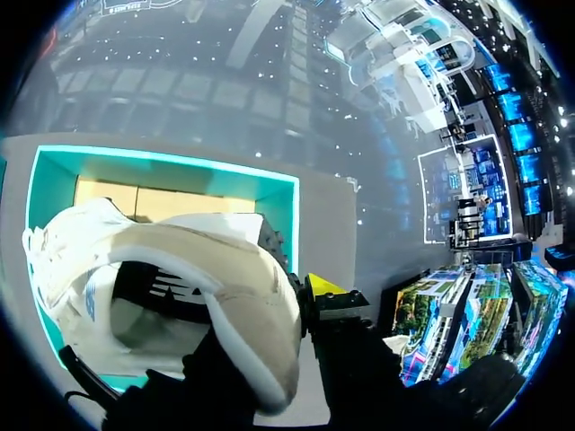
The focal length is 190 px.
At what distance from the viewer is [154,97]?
25.5 cm

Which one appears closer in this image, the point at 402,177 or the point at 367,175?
the point at 367,175

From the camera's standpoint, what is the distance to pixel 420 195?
2228 millimetres

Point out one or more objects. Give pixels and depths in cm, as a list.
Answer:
- box (162,164): 16.3 cm

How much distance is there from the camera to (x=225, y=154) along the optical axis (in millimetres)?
332

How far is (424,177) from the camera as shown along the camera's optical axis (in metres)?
2.405

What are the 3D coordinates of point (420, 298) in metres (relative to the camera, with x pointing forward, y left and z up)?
(1.314, -1.185, -0.845)

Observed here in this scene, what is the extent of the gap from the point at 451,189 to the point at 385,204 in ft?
10.639

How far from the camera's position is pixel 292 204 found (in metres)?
0.228

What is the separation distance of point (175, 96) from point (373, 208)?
5.309ft

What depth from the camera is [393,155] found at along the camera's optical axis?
1881 millimetres

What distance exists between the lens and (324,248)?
0.425m

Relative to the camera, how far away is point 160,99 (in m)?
0.262

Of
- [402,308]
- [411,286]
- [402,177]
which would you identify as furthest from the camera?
[402,177]

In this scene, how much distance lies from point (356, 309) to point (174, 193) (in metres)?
0.300

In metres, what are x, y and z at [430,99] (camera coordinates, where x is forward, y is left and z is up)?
(2.596, -2.795, 2.170)

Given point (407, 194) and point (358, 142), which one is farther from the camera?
point (407, 194)

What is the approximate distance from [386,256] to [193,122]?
72.99 inches
